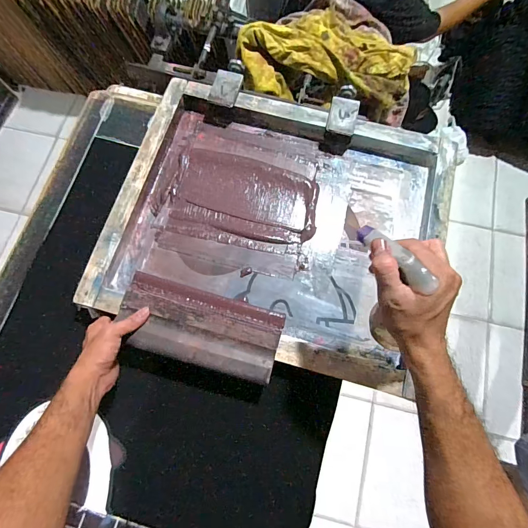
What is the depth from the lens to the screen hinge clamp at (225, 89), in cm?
63.6
